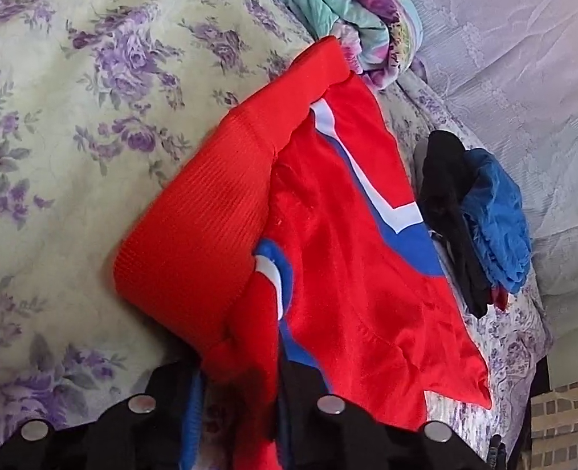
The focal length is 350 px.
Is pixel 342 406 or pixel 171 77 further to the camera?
pixel 171 77

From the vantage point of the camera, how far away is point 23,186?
8.3 cm

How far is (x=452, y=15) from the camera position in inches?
23.67

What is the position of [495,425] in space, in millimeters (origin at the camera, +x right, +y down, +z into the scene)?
(505, 424, 627)

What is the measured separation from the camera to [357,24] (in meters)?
0.357

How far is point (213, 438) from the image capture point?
10.7cm

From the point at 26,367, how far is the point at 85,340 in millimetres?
21

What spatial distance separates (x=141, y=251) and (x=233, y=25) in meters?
0.206

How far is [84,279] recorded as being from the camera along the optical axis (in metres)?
0.093

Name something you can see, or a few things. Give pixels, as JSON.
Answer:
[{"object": "red pants", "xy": [330, 243]}, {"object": "ribbed waistband", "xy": [204, 231]}]

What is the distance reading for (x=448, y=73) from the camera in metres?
0.698

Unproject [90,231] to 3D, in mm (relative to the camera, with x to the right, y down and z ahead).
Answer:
(-63, -2, 100)

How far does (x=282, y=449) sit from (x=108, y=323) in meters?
0.063

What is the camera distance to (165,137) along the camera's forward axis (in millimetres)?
143

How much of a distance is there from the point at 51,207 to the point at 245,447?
0.100 m

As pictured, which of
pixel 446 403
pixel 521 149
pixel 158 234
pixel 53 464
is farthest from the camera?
pixel 521 149

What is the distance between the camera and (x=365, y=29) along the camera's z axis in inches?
14.13

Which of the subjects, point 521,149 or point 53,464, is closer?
point 53,464
